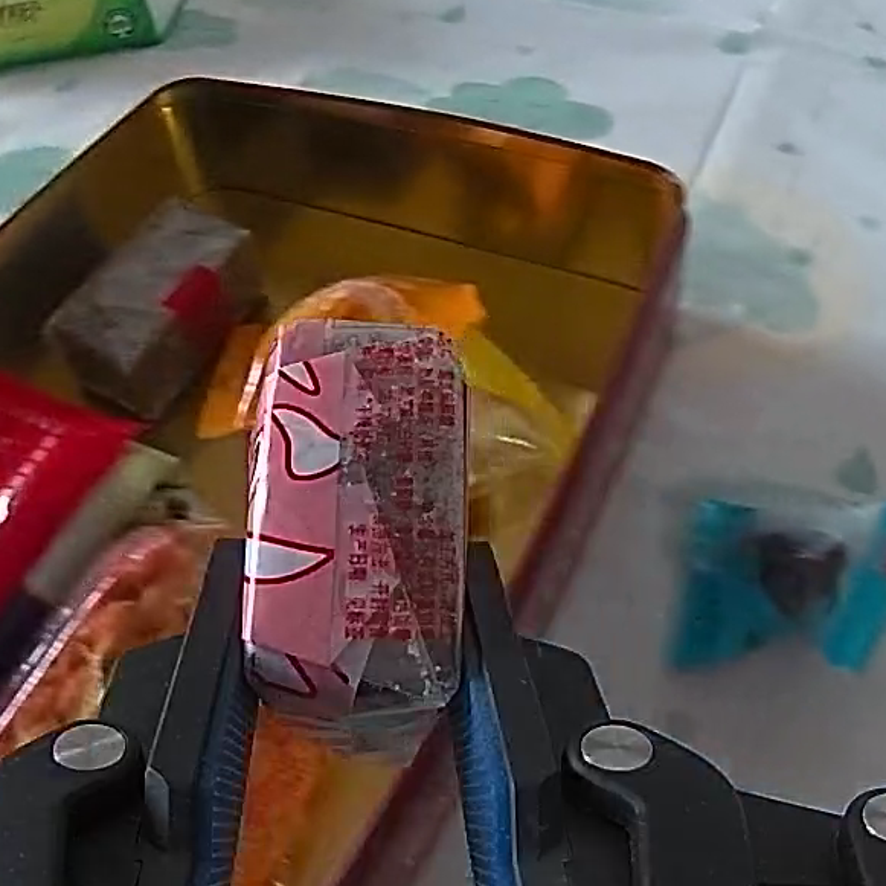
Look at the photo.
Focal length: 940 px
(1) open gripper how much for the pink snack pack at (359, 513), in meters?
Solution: 0.025
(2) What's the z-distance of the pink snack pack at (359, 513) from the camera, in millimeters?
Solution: 104
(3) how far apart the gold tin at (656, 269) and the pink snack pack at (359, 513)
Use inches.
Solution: 5.2
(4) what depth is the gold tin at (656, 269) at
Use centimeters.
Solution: 21.1
